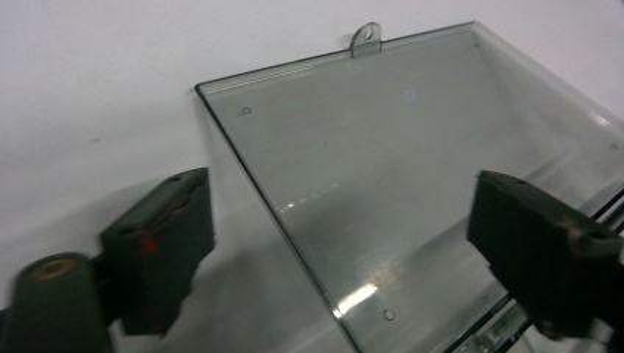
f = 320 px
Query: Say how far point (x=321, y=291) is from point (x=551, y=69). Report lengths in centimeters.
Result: 23.2 cm
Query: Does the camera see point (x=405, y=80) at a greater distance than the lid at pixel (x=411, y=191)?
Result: yep
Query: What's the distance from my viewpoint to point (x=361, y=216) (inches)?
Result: 5.4 in
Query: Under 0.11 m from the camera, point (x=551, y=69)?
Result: nope
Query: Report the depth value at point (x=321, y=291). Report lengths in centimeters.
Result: 12.1 cm
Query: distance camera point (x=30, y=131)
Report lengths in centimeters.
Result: 10.8 cm
